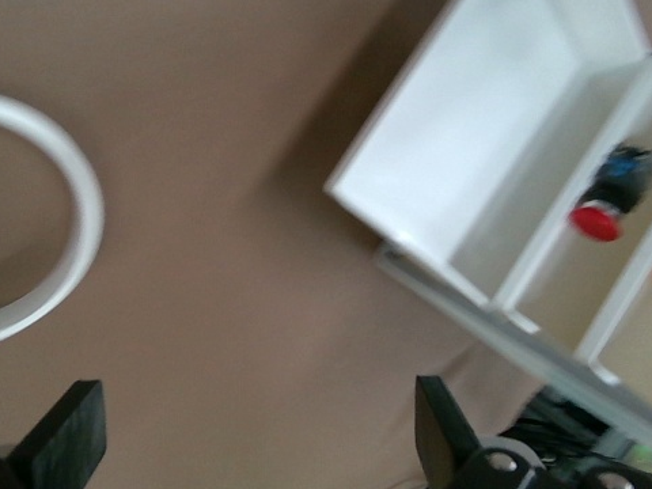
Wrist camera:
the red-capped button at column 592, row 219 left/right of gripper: right
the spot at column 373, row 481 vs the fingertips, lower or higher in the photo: lower
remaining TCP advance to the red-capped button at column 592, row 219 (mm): 240
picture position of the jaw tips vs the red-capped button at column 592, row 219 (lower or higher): lower
